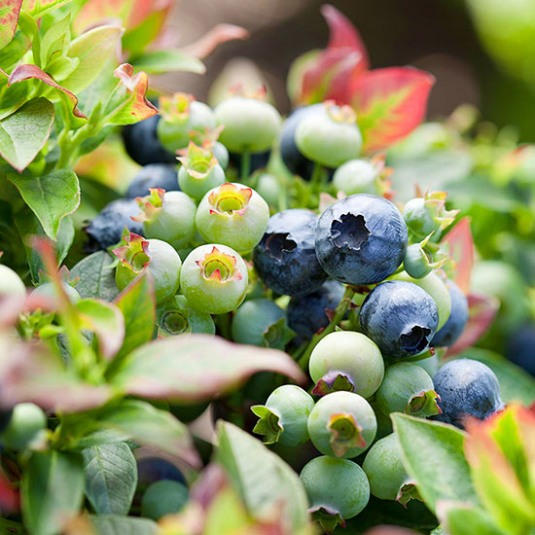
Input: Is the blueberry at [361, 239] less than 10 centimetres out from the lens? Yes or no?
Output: no
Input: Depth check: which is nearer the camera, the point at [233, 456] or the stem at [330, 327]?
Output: point at [233, 456]
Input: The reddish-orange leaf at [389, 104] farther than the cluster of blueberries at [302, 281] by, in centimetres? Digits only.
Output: 5.1
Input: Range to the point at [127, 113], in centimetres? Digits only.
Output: 15.2
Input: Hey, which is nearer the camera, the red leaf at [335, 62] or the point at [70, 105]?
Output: point at [70, 105]
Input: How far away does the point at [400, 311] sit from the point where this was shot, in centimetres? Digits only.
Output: 14.4
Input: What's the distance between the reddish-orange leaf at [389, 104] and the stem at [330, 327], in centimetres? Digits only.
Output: 7.2
